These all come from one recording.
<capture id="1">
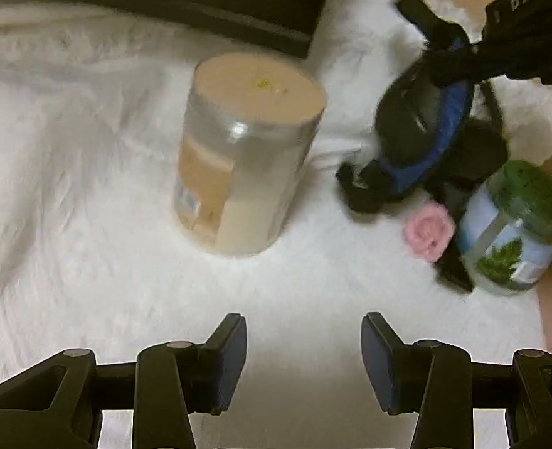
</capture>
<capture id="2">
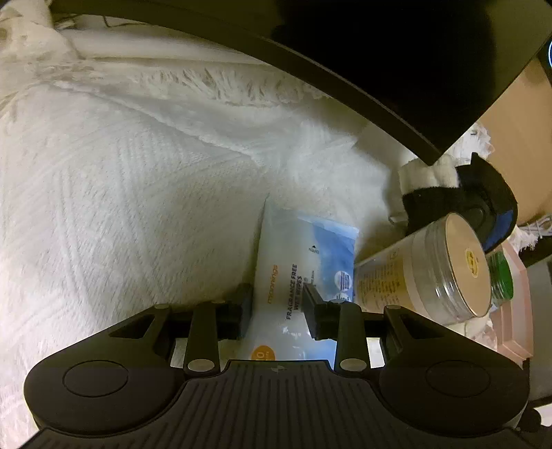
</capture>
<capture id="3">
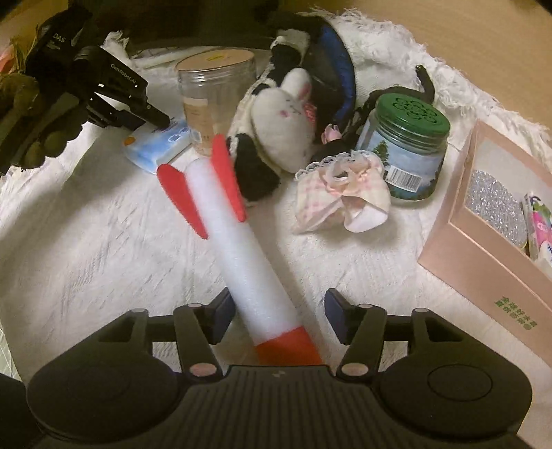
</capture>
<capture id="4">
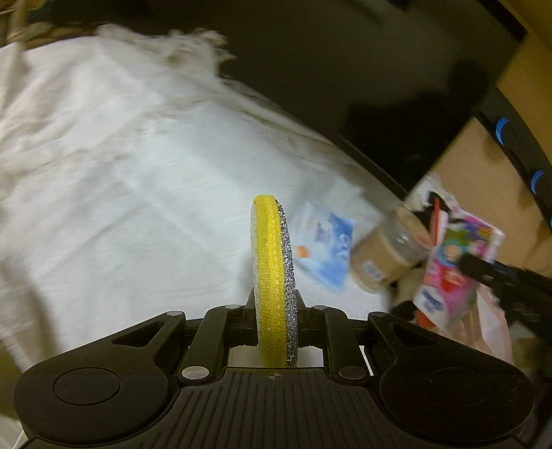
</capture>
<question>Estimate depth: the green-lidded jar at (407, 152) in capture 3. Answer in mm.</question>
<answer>162 millimeters</answer>
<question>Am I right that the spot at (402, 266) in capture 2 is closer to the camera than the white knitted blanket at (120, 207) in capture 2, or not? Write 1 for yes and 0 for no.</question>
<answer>0</answer>
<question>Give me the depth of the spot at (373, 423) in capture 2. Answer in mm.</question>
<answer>41 millimeters</answer>
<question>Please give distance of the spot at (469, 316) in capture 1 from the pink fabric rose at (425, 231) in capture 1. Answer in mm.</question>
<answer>67 millimeters</answer>
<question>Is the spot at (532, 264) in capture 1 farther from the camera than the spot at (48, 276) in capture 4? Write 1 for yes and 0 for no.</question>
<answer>1</answer>
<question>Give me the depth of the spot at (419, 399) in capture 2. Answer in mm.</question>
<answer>46 millimeters</answer>
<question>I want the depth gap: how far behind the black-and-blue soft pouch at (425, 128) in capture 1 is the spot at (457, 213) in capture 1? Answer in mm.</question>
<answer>43 millimeters</answer>
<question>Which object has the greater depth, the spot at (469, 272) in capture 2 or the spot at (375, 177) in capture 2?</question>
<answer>the spot at (375, 177) in capture 2</answer>
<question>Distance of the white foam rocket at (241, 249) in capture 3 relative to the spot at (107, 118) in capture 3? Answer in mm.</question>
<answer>247 millimeters</answer>
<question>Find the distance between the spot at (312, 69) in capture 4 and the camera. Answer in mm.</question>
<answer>338 millimeters</answer>
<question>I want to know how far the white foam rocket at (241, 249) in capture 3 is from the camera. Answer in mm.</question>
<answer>135 millimeters</answer>
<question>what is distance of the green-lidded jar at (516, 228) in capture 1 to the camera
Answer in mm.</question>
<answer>276 millimeters</answer>
